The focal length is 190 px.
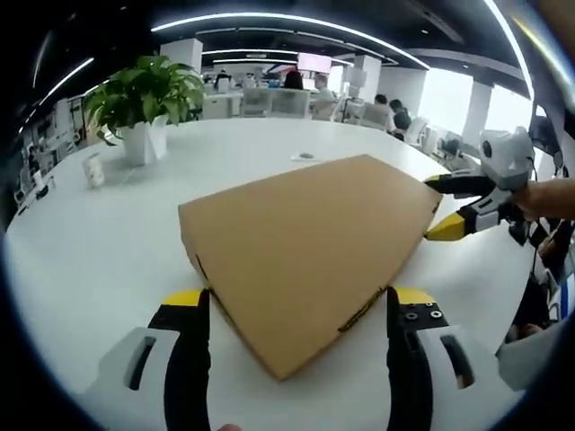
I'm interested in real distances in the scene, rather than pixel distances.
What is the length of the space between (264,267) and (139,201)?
1.112 ft

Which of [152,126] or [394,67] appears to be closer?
[152,126]

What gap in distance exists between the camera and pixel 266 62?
5192 mm

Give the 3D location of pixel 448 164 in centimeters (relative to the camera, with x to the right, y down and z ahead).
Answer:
(336.4, -96.2, 311.2)

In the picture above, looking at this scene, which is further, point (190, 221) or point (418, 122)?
point (418, 122)

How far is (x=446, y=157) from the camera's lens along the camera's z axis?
3.176 m

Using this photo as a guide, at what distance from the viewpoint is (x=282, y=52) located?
4899 millimetres

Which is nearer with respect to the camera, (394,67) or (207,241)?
(207,241)

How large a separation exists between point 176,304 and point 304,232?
9.7cm

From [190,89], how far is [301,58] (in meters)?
3.146

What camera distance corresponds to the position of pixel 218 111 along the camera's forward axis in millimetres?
2609

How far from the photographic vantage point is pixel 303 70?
271.7 cm

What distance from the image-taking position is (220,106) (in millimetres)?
2562

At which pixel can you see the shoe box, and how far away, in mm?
(305, 248), 123 mm

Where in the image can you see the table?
(100, 251)

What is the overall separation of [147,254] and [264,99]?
10.016 feet

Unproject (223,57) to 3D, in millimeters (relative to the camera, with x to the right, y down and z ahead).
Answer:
(-2468, -5177, 4634)

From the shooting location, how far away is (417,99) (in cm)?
391.7

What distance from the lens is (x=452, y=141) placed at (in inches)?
116.45
